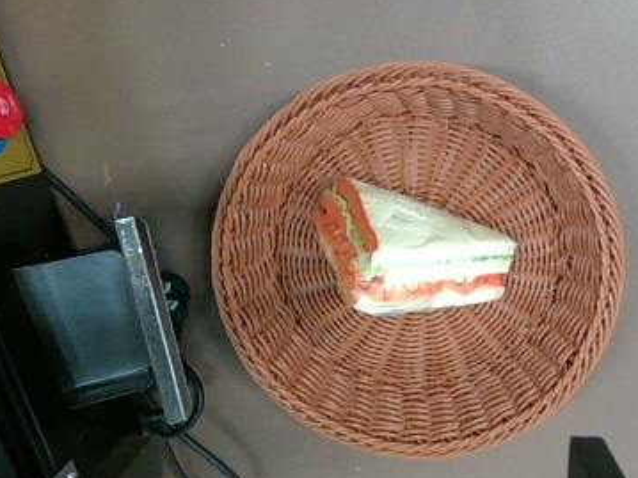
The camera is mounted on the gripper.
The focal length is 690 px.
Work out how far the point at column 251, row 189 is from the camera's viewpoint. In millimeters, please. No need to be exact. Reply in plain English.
The point at column 251, row 189 sits 498 millimetres from the camera.
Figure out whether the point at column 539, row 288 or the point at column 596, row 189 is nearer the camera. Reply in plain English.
Comparing the point at column 596, row 189 with the point at column 539, row 288, the nearer to the camera is the point at column 596, row 189.
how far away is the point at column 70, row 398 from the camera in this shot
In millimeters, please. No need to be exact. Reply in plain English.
The point at column 70, row 398 sits 531 millimetres from the camera.
